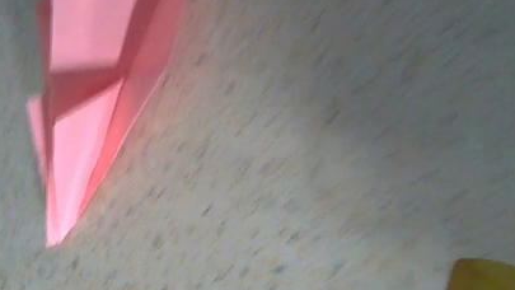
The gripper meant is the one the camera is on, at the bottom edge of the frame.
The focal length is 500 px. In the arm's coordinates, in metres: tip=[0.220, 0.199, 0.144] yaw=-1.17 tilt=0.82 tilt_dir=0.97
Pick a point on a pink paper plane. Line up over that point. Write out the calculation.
Pink paper plane: pixel (103, 66)
Spot straight below the gripper: (369, 238)
Gap right in the picture ≈ -0.131 m
Gap up in the picture ≈ 0.090 m
Picture right, in the arm's axes = (cos(yaw), sin(yaw)) = (cos(-1.17), sin(-1.17)) = (0.390, -0.921)
Picture up, in the arm's axes = (-sin(yaw), cos(yaw)) = (0.921, 0.390)
Move = gap right · picture right + gap up · picture up = -0.131 · (0.390, -0.921) + 0.090 · (0.921, 0.390) = (0.032, 0.156) m
Goal = tip + move = (0.220, 0.199) + (0.032, 0.156) = (0.252, 0.355) m
Distance to move = √(0.032² + 0.156²) = 0.159 m
Already lined up (within 0.02 m)? 0.159 ≥ 0.02, so no
